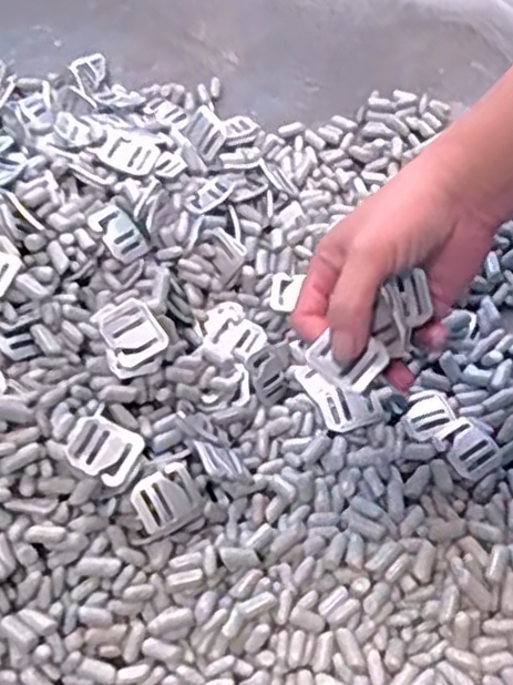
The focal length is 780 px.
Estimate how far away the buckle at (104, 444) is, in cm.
40.7
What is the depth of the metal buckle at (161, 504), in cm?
41.2
